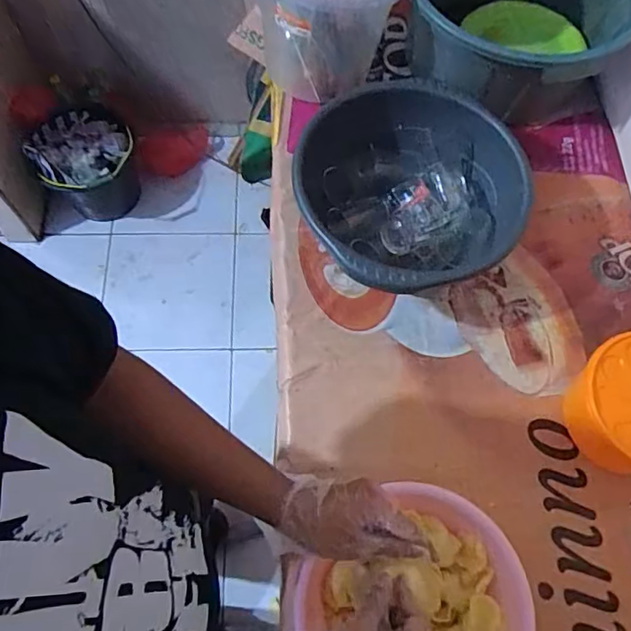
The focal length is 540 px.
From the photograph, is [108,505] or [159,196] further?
[159,196]

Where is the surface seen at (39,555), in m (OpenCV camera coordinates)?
(-0.133, 0.116, 0.262)

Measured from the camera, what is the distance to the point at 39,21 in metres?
1.595

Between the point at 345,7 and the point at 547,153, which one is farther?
the point at 547,153

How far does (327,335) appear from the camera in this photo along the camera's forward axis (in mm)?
858

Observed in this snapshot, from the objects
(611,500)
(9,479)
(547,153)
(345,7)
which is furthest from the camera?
(547,153)

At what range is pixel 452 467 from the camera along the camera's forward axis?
2.562 ft

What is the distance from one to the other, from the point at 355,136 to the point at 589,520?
0.690 meters

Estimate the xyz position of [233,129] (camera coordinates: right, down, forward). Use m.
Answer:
(-0.281, -0.638, 1.864)

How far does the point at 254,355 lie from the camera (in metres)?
1.642

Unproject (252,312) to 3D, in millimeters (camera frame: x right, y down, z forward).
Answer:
(-194, -10, 1672)

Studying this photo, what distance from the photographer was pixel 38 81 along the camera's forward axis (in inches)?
56.82

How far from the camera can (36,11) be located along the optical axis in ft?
5.136

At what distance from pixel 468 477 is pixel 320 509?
0.317 meters

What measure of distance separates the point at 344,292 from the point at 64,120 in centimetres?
113.5

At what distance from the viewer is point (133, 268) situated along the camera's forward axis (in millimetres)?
1717

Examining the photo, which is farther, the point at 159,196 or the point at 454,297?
the point at 159,196

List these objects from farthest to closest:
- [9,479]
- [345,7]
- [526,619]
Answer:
[345,7]
[526,619]
[9,479]

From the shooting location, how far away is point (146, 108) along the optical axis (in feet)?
5.896

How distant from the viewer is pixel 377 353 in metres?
0.853

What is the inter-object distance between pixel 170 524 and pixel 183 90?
1629mm

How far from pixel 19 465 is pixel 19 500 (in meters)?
0.017

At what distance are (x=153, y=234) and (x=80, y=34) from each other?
0.609 metres
